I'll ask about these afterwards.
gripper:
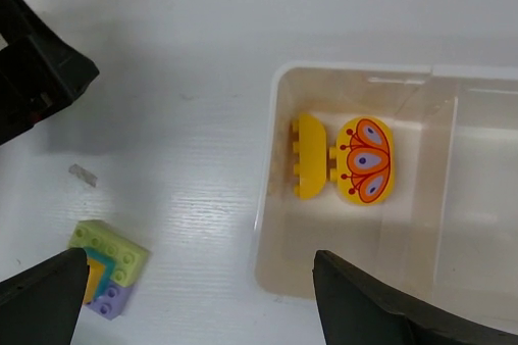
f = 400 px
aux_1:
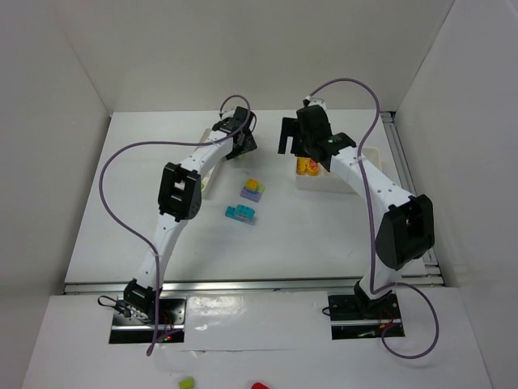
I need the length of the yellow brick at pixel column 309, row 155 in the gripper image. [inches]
Looks like 2.4 inches.
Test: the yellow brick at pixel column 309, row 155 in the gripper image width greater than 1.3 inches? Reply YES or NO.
NO
